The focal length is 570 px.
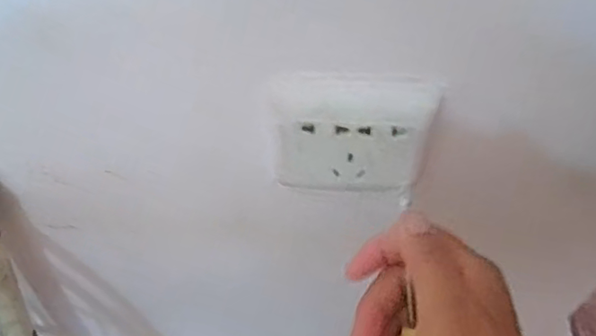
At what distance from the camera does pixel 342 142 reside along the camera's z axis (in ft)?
0.982

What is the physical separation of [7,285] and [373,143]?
291 mm

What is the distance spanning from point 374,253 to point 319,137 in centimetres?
6.6

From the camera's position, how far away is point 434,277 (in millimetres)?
251

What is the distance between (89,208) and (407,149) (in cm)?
48.4

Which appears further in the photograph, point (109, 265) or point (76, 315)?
point (109, 265)

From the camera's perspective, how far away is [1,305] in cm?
41.8

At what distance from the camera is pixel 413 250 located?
0.870ft

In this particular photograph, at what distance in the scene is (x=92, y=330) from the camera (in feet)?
1.914

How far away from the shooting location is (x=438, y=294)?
0.815 feet

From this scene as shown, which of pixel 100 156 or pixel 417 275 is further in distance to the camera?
pixel 100 156

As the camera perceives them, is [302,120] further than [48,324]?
No

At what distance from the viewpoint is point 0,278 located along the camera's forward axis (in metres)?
0.402

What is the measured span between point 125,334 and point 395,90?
1.464 feet

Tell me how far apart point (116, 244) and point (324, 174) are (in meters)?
0.441

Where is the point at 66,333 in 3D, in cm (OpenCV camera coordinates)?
(-23.8, 17.0, 59.1)

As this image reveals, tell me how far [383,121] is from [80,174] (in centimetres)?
47.1

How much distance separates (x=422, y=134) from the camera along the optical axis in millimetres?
289

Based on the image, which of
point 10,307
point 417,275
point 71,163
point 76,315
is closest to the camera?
point 417,275

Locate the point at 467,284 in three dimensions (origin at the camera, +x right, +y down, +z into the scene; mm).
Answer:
(75, 51, 255)

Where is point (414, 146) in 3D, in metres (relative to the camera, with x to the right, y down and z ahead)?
(0.060, -0.011, 0.297)

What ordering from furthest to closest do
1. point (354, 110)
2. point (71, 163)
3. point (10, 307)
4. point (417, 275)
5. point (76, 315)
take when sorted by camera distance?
1. point (71, 163)
2. point (76, 315)
3. point (10, 307)
4. point (354, 110)
5. point (417, 275)

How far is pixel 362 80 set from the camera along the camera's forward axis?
0.276m
